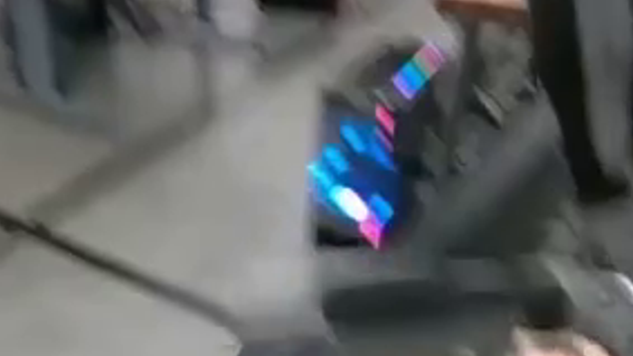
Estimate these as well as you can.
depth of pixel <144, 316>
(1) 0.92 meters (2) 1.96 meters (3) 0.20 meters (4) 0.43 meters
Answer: 2
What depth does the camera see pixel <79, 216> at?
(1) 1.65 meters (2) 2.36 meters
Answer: 2
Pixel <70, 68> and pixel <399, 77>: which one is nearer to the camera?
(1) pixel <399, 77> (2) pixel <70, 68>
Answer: 1
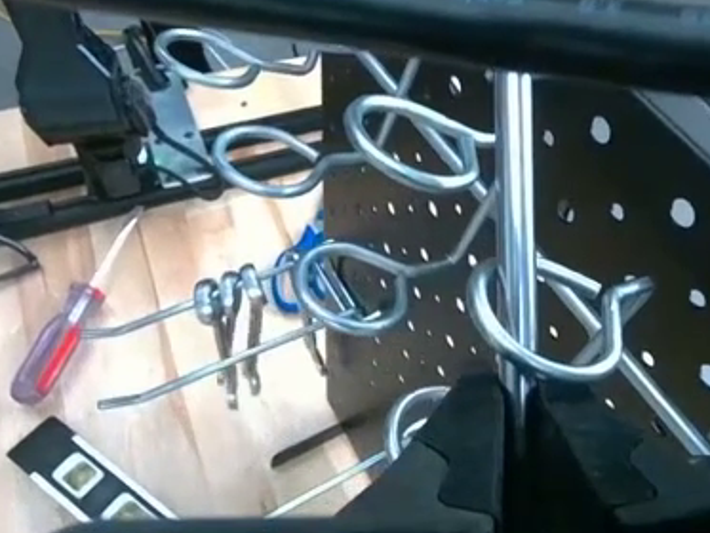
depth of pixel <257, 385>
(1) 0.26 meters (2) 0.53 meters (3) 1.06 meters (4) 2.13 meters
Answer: 2
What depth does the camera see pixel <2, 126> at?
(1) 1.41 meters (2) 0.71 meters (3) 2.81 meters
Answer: 2
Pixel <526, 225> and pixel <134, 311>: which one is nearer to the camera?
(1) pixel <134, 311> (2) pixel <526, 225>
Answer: 2
